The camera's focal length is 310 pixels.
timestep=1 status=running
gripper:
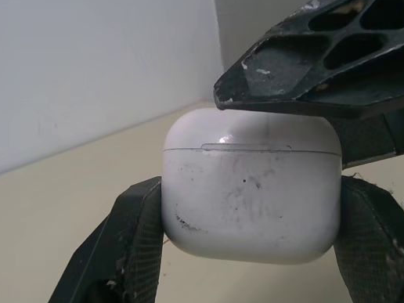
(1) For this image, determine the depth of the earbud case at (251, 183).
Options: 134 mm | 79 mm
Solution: 79 mm
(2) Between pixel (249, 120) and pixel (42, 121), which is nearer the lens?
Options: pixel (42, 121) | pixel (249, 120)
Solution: pixel (249, 120)
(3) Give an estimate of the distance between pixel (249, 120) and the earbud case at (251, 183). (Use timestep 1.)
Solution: 17 mm
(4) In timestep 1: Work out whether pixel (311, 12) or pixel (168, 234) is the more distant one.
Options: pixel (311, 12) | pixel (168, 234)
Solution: pixel (168, 234)
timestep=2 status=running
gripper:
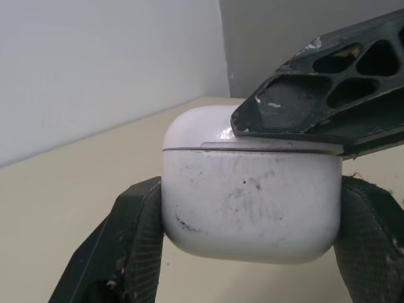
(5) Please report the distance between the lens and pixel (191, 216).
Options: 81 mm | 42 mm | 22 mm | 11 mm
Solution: 81 mm
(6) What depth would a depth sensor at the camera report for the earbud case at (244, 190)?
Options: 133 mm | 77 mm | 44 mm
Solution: 77 mm
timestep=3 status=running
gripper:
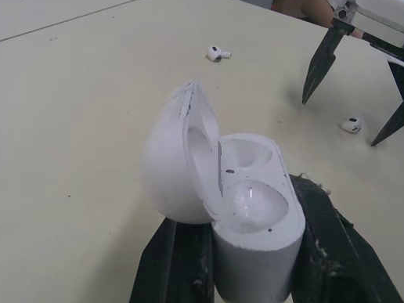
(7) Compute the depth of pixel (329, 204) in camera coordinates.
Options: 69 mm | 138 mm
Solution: 69 mm
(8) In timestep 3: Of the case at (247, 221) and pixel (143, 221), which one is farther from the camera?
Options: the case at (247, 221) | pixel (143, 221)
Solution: pixel (143, 221)
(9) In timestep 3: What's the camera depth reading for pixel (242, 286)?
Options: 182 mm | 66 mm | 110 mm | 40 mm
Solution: 66 mm
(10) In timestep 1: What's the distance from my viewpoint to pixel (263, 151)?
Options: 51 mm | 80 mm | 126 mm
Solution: 80 mm
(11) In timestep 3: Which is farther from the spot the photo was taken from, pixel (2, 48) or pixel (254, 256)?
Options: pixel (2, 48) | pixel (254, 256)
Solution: pixel (2, 48)
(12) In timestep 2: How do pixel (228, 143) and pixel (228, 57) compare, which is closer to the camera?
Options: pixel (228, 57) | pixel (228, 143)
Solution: pixel (228, 143)
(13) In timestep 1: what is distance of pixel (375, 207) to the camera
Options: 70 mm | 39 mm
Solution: 70 mm
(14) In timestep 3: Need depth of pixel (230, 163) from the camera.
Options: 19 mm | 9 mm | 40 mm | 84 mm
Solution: 84 mm
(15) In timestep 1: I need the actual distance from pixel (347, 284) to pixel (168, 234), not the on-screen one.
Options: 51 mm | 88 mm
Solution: 51 mm
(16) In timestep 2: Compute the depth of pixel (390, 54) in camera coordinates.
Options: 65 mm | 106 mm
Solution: 65 mm
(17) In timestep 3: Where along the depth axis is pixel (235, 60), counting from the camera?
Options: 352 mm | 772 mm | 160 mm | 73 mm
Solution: 352 mm
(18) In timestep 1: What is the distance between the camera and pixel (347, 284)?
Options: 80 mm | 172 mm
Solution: 80 mm
